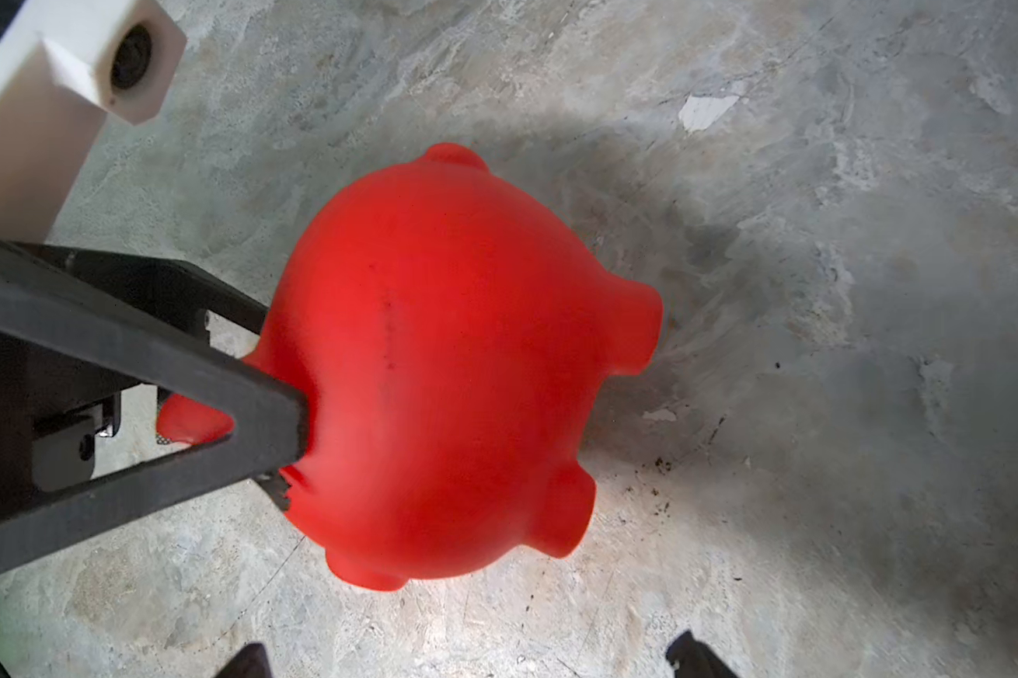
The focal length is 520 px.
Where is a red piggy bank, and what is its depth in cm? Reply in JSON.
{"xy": [449, 332], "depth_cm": 12.2}
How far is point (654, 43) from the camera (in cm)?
21.9
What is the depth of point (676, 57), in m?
0.215
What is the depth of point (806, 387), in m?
0.179
